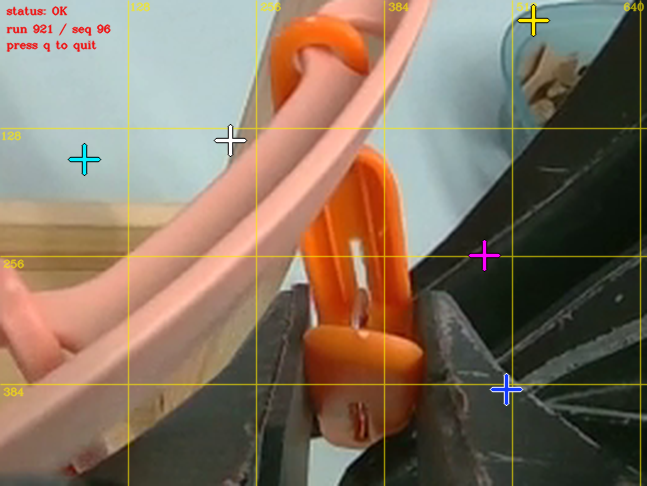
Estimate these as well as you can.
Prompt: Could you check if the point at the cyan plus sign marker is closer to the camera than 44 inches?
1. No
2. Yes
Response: 2

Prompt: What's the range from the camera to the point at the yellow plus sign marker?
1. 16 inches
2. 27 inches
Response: 2

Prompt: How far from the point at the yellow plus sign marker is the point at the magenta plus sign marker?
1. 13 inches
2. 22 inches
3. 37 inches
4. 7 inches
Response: 2

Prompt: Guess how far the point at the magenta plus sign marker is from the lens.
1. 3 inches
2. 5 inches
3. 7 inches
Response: 3

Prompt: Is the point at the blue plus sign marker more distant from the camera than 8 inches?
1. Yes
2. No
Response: 2

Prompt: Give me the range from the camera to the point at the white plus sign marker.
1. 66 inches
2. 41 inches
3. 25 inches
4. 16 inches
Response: 3

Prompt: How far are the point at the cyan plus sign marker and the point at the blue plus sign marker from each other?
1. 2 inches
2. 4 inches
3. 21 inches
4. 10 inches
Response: 3

